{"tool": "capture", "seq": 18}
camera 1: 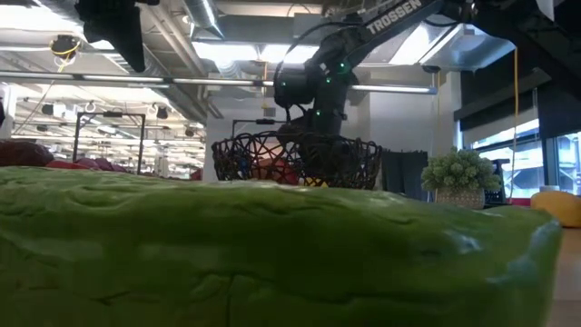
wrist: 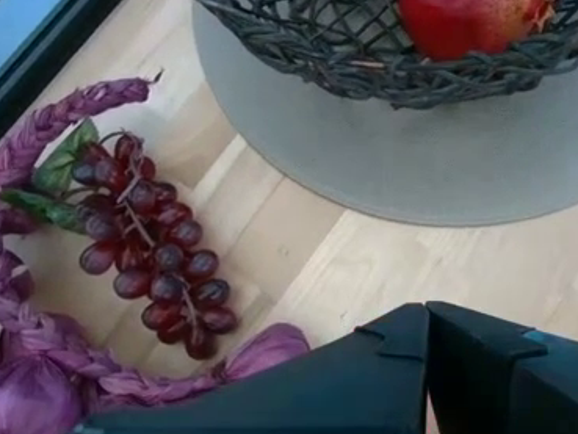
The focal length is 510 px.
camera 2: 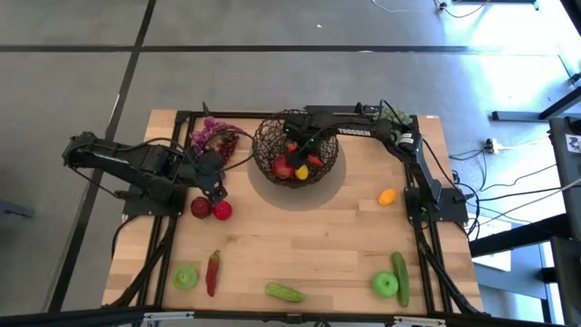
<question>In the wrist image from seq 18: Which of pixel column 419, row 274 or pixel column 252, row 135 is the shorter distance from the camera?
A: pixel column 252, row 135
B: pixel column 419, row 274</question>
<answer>B</answer>
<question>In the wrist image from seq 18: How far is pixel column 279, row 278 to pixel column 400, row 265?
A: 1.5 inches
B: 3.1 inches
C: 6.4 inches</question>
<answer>B</answer>
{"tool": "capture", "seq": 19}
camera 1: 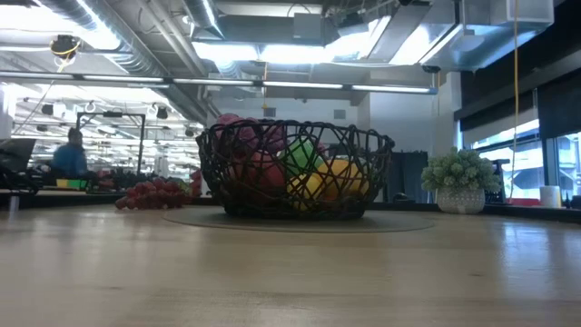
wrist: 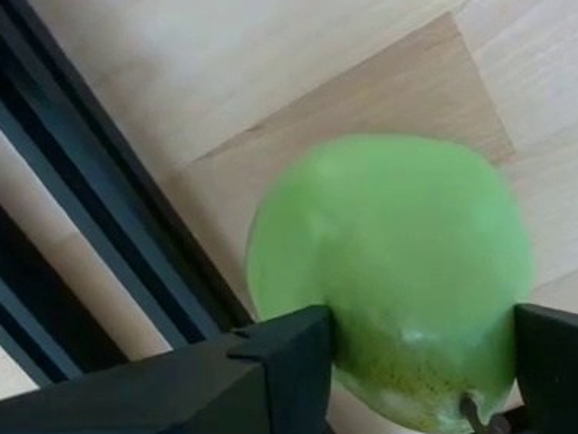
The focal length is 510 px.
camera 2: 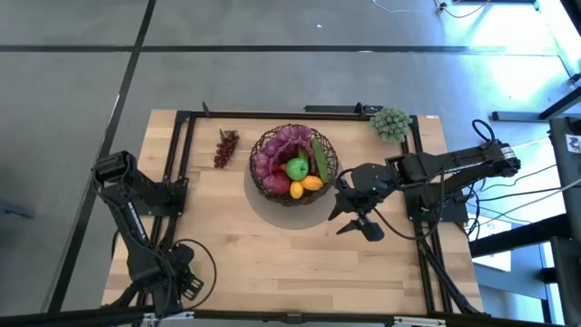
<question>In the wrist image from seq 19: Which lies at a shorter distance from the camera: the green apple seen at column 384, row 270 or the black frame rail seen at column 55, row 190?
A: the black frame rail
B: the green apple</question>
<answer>B</answer>
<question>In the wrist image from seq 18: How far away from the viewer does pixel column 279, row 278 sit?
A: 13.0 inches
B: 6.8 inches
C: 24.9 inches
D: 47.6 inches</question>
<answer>A</answer>
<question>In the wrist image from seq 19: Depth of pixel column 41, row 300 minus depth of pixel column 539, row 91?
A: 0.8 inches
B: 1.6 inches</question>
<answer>B</answer>
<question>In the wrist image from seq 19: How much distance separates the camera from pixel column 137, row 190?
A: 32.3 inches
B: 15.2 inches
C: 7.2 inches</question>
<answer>C</answer>
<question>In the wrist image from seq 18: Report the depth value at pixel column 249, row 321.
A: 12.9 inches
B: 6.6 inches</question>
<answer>A</answer>
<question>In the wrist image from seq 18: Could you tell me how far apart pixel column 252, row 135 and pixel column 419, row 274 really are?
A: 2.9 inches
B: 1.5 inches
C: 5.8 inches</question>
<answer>C</answer>
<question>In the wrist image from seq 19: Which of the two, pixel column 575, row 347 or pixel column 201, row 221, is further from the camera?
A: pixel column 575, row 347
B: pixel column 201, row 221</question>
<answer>B</answer>
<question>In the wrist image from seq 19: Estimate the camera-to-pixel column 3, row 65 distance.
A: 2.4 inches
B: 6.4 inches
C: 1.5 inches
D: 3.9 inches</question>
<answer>B</answer>
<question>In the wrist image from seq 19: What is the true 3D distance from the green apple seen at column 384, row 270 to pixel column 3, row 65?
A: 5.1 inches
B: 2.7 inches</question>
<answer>A</answer>
